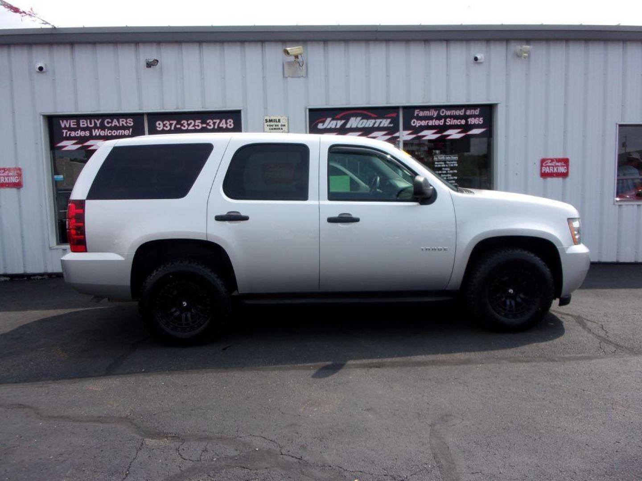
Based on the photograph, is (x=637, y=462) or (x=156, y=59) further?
(x=156, y=59)

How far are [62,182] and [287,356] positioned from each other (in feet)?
20.2

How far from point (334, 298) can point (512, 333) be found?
1.90m

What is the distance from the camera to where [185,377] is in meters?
4.69

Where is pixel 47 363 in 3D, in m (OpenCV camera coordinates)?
(-2.59, 1.17, 5.12)

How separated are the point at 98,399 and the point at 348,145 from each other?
324 cm

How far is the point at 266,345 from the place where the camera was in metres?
5.45

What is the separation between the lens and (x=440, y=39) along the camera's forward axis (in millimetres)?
9000

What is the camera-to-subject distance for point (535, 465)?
3189 mm

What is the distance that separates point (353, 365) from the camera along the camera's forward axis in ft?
16.0

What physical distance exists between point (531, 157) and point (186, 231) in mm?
6510

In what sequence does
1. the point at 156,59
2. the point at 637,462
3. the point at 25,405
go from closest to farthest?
the point at 637,462, the point at 25,405, the point at 156,59

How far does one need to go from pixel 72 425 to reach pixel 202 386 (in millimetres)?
1013

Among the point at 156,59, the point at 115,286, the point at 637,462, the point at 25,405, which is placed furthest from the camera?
the point at 156,59

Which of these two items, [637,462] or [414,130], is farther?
[414,130]

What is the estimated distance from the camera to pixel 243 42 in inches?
350

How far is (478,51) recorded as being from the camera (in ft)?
29.9

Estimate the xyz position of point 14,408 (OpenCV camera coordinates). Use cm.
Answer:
(-235, 129, 414)

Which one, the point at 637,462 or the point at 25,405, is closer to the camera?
the point at 637,462

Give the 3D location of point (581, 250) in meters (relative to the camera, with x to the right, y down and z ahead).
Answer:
(2.67, 0.10, 5.52)

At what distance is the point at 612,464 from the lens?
3.19m

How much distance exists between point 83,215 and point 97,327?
1647 mm

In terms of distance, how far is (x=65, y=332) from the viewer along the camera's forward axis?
19.9 ft
